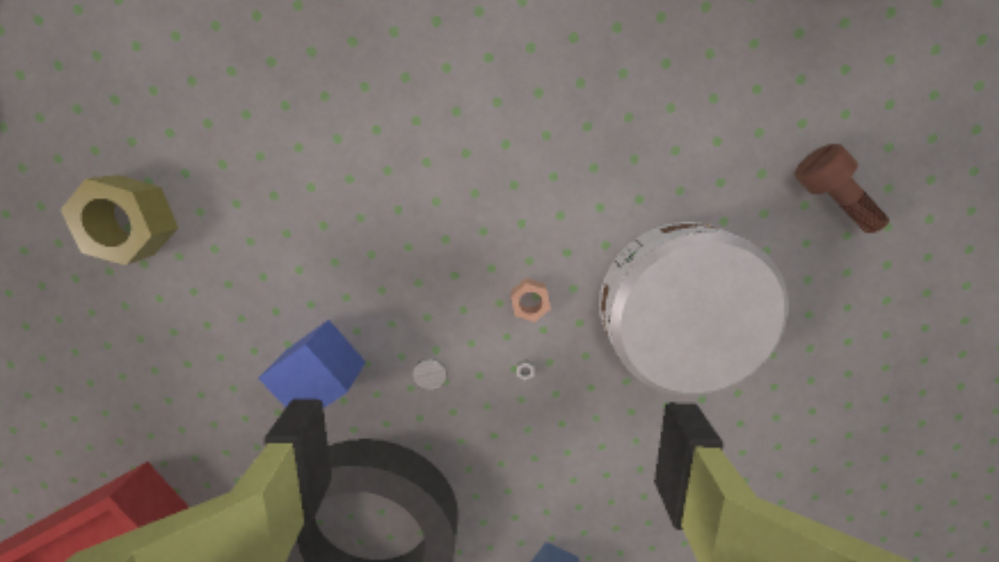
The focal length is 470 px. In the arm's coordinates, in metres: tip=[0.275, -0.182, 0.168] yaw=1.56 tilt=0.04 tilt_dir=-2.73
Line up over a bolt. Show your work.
Bolt: at (837, 179)
Spot straight below the gripper: (498, 280)
Error right in the picture ≈ 0.156 m
Error up in the picture ≈ 0.058 m
Picture right, in the arm's axes = (cos(yaw), sin(yaw)) = (cos(1.56), sin(1.56)) = (0.011, 1.000)
Picture up, in the arm's axes = (-sin(yaw), cos(yaw)) = (-1.000, 0.011)
Move = error right × picture right + error up × picture up = 0.156 × (0.011, 1.000) + 0.058 × (-1.000, 0.011) = (-0.056, 0.157) m
Goal = tip + move = (0.275, -0.182) + (-0.056, 0.157) = (0.219, -0.025) m
Length of the move = √((-0.056)² + 0.157²) = 0.167 m
Lined up to begin with (within 0.02 m)? 0.167 ≥ 0.02, so no
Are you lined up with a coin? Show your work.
Coin: at (430, 373)
Spot straight below the gripper: (498, 280)
Error right in the picture ≈ -0.038 m
Error up in the picture ≈ -0.057 m
Picture right, in the arm's axes = (cos(yaw), sin(yaw)) = (cos(1.56), sin(1.56)) = (0.011, 1.000)
Picture up, in the arm's axes = (-sin(yaw), cos(yaw)) = (-1.000, 0.011)
Move = error right × picture right + error up × picture up = -0.038 × (0.011, 1.000) + (-0.057) × (-1.000, 0.011) = (0.057, -0.039) m
Goal = tip + move = (0.275, -0.182) + (0.057, -0.039) = (0.332, -0.221) m
Length of the move = √(0.057² + (-0.039)²) = 0.069 m
Lined up (within 0.02 m)? 0.069 ≥ 0.02, so no
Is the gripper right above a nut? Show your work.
Nut: at (531, 311)
Spot straight below the gripper: (498, 280)
Error right in the picture ≈ 0.018 m
Error up in the picture ≈ -0.016 m
Picture right, in the arm's axes = (cos(yaw), sin(yaw)) = (cos(1.56), sin(1.56)) = (0.011, 1.000)
Picture up, in the arm's axes = (-sin(yaw), cos(yaw)) = (-1.000, 0.011)
Move = error right × picture right + error up × picture up = 0.018 × (0.011, 1.000) + (-0.016) × (-1.000, 0.011) = (0.016, 0.018) m
Goal = tip + move = (0.275, -0.182) + (0.016, 0.018) = (0.291, -0.164) m
Length of the move = √(0.016² + 0.018²) = 0.024 m
Lined up (within 0.02 m)? 0.024 ≥ 0.02, so no
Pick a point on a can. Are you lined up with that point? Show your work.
Can: at (693, 307)
Spot straight below the gripper: (498, 280)
Error right in the picture ≈ 0.092 m
Error up in the picture ≈ -0.001 m
Picture right, in the arm's axes = (cos(yaw), sin(yaw)) = (cos(1.56), sin(1.56)) = (0.011, 1.000)
Picture up, in the arm's axes = (-sin(yaw), cos(yaw)) = (-1.000, 0.011)
Move = error right × picture right + error up × picture up = 0.092 × (0.011, 1.000) + (-0.001) × (-1.000, 0.011) = (0.002, 0.092) m
Goal = tip + move = (0.275, -0.182) + (0.002, 0.092) = (0.277, -0.090) m
Length of the move = √(0.002² + 0.092²) = 0.092 m
Lined up (within 0.02 m)? 0.092 ≥ 0.02, so no
